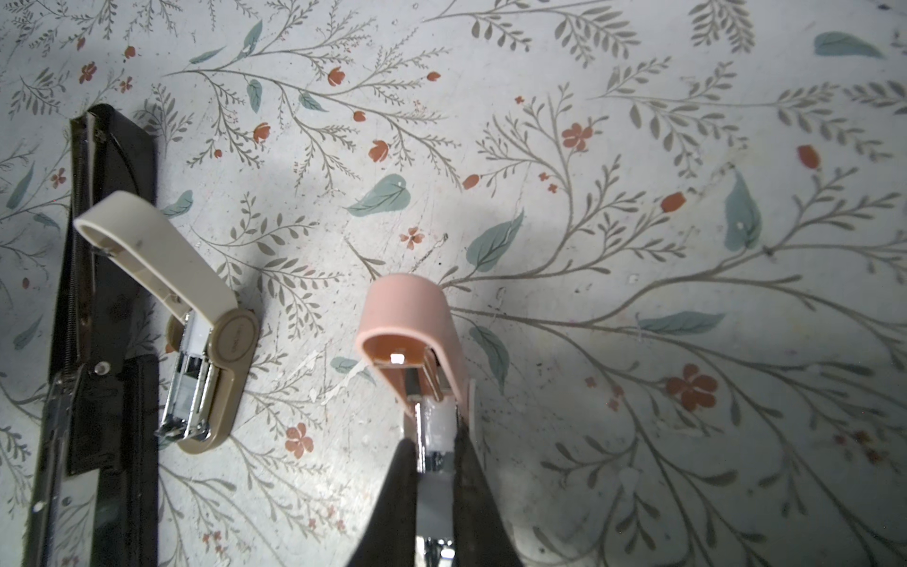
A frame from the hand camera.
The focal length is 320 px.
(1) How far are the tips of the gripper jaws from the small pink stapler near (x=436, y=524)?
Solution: approx. 1 in
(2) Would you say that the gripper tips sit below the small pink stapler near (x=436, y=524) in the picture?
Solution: no
